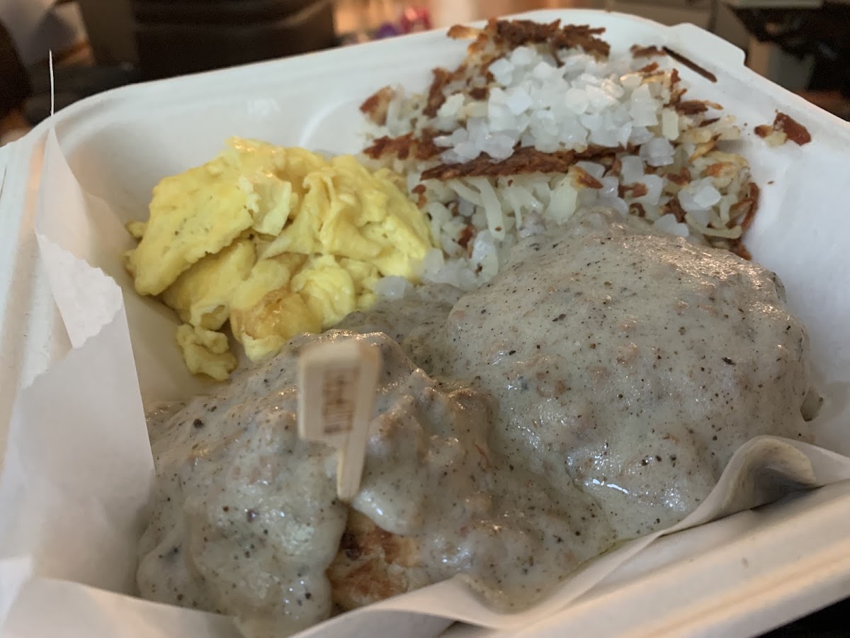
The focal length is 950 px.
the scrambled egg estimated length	9.9 centimeters.
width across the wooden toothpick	1.4 centimeters.
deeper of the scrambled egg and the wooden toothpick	The scrambled egg.
